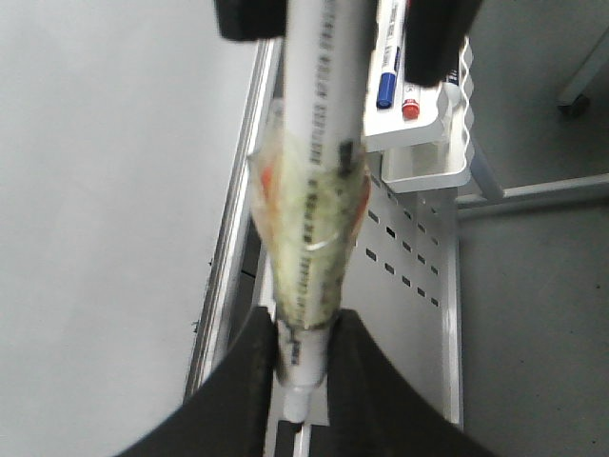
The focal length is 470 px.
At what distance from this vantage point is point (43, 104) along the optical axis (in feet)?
0.619

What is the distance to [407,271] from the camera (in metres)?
0.511

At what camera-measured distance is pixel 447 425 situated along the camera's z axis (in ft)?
0.228

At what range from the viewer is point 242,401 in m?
0.074

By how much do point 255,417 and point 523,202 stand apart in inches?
40.73

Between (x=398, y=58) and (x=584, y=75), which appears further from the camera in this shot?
(x=584, y=75)

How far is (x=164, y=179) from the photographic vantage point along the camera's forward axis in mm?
234

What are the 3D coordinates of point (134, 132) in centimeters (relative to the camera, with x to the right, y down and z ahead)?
(-8.1, -3.6, 22.3)

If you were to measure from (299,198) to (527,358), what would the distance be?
917 millimetres

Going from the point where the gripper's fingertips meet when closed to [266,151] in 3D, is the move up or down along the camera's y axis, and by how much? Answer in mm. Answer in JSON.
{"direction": "up", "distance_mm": 45}

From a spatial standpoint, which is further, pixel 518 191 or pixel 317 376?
pixel 518 191

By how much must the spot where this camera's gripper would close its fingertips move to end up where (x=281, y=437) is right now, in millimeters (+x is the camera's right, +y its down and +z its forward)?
(-14, 107, 174)

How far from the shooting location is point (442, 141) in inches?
19.07

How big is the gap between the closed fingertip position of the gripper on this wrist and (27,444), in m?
0.120

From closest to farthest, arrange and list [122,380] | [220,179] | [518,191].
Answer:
[122,380], [220,179], [518,191]

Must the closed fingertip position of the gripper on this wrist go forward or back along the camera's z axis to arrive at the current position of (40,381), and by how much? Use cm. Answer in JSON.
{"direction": "forward", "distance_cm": 5.7}

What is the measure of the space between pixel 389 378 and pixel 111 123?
18.0 cm

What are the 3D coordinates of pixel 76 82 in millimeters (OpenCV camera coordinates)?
(-98, -54, 202)

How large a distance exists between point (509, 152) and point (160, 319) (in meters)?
1.016

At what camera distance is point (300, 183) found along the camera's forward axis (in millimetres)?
88

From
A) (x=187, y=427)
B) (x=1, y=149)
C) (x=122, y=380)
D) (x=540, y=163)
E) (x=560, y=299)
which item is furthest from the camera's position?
(x=540, y=163)

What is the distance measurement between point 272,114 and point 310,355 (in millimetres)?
56

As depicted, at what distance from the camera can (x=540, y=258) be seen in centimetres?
92.7

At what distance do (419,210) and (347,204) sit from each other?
0.487 metres

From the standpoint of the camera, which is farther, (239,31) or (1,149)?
(1,149)

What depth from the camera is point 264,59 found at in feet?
1.061

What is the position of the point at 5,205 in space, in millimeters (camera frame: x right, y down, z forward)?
(-109, -2, 171)
